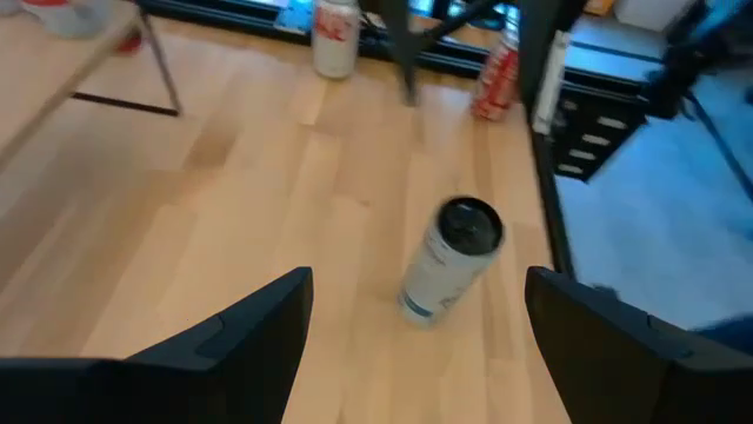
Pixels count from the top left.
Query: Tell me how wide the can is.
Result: That'd be about 50 mm.
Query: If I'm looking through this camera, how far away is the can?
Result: The camera is 286 mm from the can.
